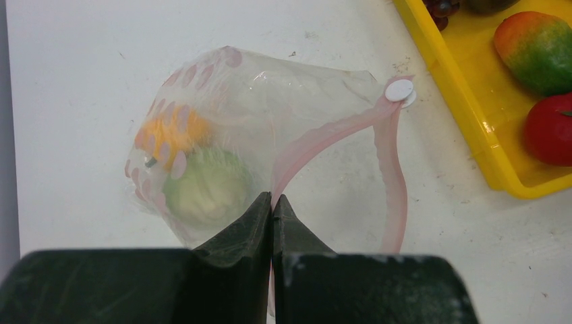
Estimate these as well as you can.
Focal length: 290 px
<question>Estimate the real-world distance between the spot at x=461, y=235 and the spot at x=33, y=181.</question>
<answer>60cm.</answer>
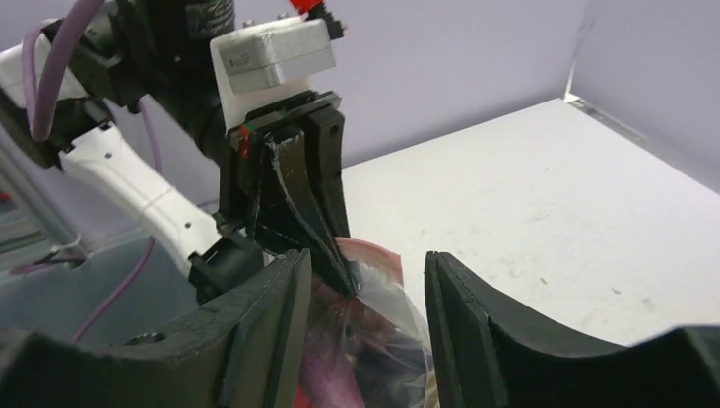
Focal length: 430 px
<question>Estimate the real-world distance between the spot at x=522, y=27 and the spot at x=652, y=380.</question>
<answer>90cm.</answer>
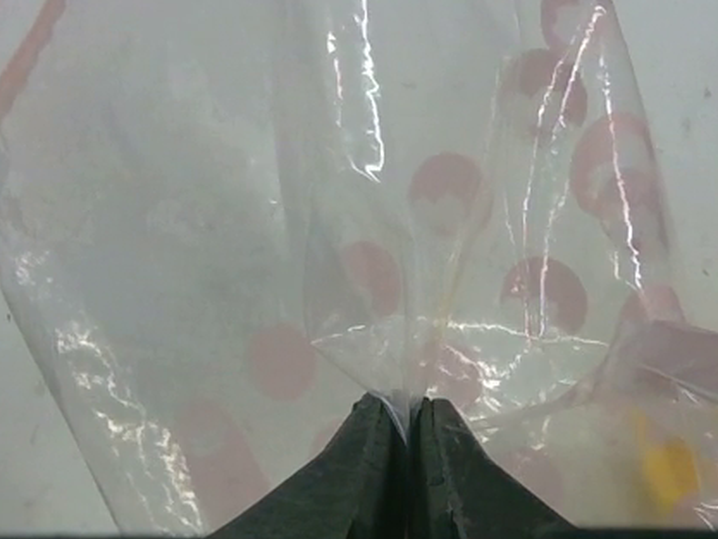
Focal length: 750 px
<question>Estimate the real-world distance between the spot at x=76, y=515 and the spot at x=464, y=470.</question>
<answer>38cm.</answer>
